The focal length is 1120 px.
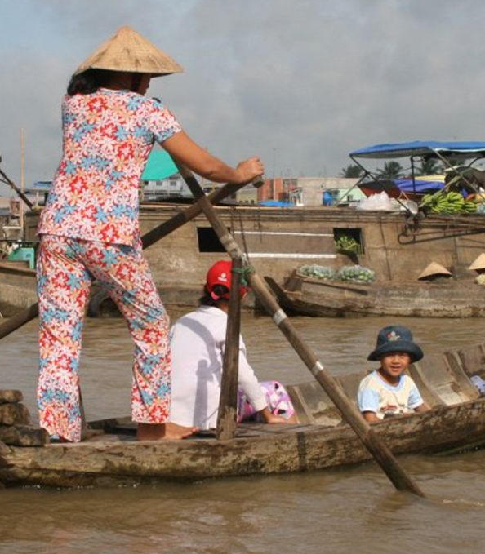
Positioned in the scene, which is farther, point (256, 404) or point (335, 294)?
point (335, 294)

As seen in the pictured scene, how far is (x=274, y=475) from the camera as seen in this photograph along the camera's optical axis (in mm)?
5368

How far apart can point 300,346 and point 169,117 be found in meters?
1.26

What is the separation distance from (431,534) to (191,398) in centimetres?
138

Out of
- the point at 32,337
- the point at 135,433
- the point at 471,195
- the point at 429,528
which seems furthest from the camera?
the point at 471,195

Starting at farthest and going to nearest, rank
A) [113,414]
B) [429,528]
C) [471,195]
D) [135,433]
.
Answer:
[471,195], [113,414], [135,433], [429,528]

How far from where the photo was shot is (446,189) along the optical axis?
18.6m

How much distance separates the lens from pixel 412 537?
4.58m

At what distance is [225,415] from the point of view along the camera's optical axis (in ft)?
17.0

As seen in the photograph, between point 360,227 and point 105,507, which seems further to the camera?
point 360,227

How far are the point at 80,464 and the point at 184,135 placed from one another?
150 centimetres

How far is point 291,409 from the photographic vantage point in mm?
6348

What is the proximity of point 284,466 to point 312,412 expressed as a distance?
1.31 m

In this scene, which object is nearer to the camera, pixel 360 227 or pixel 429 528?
pixel 429 528

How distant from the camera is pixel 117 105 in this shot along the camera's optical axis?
181 inches

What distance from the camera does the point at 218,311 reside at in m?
5.58

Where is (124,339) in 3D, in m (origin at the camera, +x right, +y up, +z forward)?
(-1.40, -0.74, 13.28)

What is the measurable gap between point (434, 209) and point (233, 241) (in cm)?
1310

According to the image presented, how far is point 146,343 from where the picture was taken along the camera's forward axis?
4.86 m

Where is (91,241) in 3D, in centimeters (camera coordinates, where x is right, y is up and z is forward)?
(-62, 15, 459)

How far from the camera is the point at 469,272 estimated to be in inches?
703

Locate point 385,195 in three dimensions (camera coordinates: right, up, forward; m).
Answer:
(2.35, 1.34, 18.26)

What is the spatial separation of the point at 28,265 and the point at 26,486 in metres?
13.8
